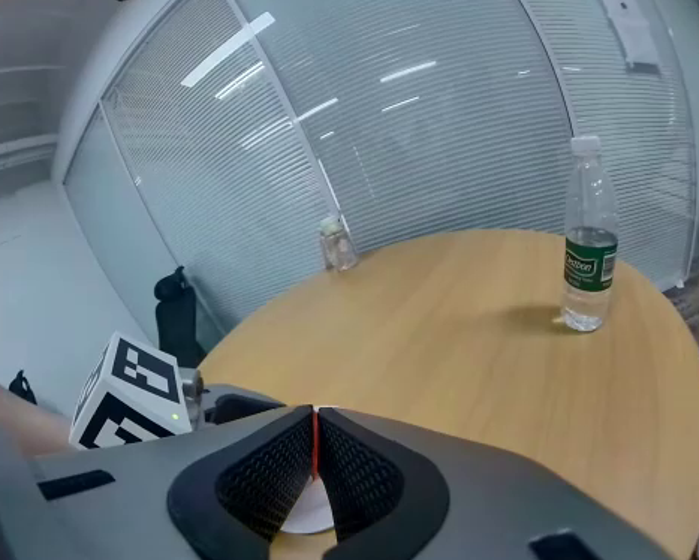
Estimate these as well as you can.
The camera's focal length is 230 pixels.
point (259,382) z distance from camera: 37.1 cm
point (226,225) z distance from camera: 101.9 cm
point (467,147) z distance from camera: 75.4 cm
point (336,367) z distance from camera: 34.7 cm
